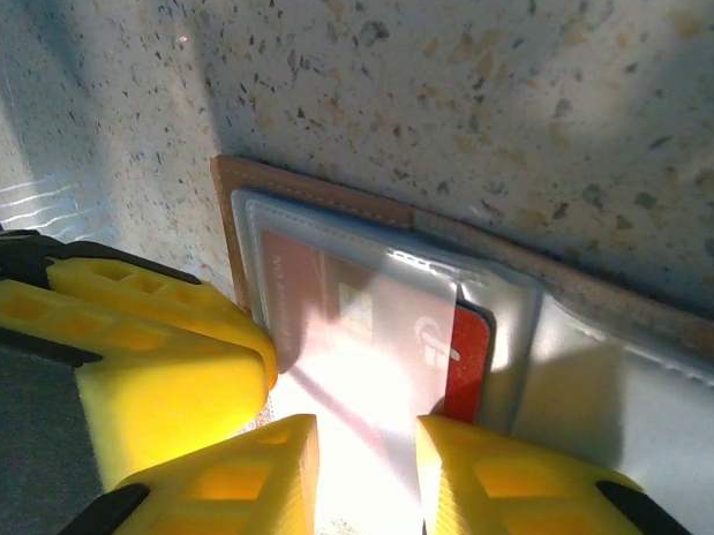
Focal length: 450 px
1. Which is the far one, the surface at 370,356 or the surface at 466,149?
The surface at 370,356 is more distant.
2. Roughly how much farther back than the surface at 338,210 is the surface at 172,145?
42 millimetres more distance.
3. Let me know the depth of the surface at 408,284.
Somewhere near 80 millimetres.
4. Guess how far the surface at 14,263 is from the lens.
Depth: 115 millimetres.
